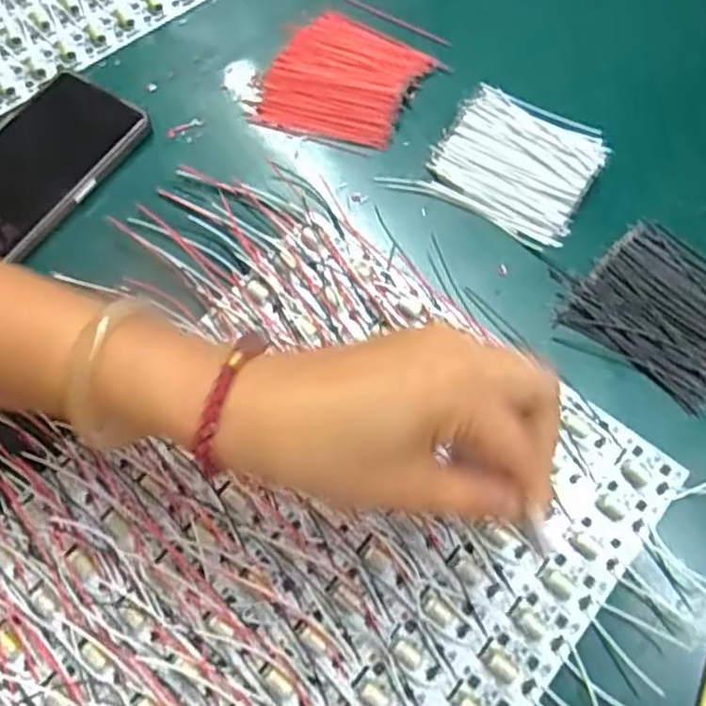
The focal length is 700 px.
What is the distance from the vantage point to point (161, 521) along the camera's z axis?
33.6 centimetres

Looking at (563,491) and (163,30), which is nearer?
(563,491)

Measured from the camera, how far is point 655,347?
361mm

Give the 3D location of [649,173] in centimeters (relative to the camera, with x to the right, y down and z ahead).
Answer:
(17.4, -10.5, 41.2)

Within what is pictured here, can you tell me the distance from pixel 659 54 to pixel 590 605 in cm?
33.7

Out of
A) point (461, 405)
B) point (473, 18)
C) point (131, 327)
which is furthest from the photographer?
point (473, 18)

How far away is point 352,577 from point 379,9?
359 mm

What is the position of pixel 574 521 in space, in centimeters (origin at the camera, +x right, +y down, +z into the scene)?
(10.5, 8.0, 33.4)

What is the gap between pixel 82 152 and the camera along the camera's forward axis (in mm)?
431

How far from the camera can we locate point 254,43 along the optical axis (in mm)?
460

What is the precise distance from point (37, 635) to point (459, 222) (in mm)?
301

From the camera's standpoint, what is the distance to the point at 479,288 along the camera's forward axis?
389 millimetres

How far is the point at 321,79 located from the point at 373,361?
0.258 m

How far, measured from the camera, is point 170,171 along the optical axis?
1.395 ft

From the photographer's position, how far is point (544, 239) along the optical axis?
1.297 feet

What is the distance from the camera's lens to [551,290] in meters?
0.382

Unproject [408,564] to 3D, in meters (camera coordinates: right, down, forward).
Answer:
(0.026, 0.099, 0.328)

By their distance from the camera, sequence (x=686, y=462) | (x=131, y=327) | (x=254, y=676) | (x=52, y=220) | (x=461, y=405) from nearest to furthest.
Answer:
1. (x=461, y=405)
2. (x=131, y=327)
3. (x=254, y=676)
4. (x=686, y=462)
5. (x=52, y=220)

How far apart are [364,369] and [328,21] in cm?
31.1

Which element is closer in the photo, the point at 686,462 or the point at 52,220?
the point at 686,462

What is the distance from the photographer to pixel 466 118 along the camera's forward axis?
41.4cm

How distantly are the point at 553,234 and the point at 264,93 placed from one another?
20.0cm
